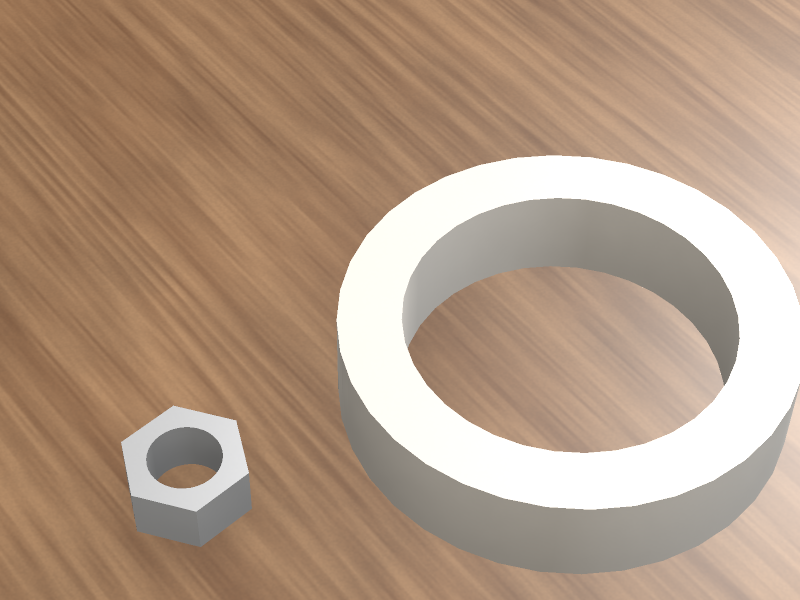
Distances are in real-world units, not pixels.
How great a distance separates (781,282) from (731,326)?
15 millimetres

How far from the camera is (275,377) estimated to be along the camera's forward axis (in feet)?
1.462

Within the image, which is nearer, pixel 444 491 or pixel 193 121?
pixel 444 491

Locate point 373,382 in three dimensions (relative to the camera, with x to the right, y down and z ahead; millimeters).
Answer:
(-6, 18, 414)

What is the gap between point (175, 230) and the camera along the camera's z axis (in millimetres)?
477

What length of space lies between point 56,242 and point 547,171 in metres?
0.124

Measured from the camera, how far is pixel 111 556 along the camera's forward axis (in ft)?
1.352

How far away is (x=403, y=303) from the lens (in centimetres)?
43.2

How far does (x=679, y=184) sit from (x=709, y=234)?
0.057ft

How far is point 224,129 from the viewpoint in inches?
19.76

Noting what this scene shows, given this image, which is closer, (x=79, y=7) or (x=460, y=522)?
(x=460, y=522)

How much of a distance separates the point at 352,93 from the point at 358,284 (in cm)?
9.4

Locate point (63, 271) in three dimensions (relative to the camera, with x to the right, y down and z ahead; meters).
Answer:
(-0.083, -0.007, 0.468)

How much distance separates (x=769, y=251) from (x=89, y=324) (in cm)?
16.2

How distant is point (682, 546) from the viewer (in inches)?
16.22

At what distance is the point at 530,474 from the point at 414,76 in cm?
15.5

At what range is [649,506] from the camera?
39.5 cm

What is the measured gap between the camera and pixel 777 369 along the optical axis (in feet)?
1.370

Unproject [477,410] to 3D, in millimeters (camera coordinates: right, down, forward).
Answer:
(18, 26, 440)

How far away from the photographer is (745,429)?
0.406m
